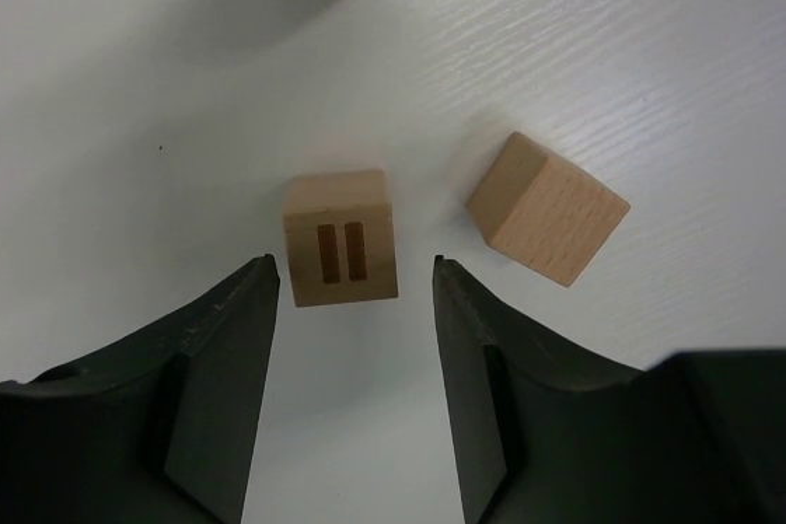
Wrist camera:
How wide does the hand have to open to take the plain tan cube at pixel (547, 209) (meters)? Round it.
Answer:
0.04 m
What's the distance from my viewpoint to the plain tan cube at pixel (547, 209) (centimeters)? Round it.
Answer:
15 cm
